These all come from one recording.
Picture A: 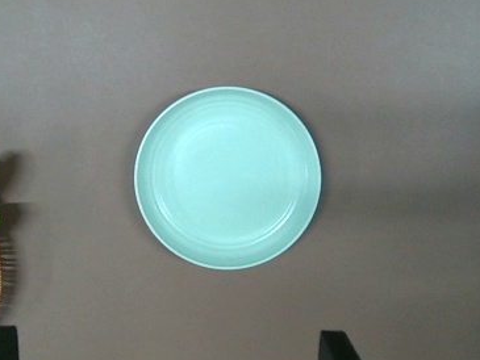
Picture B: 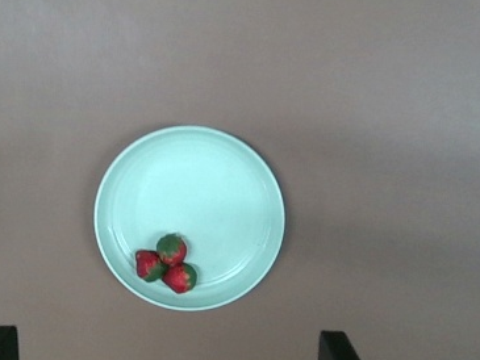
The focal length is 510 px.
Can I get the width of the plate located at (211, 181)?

0.199 metres

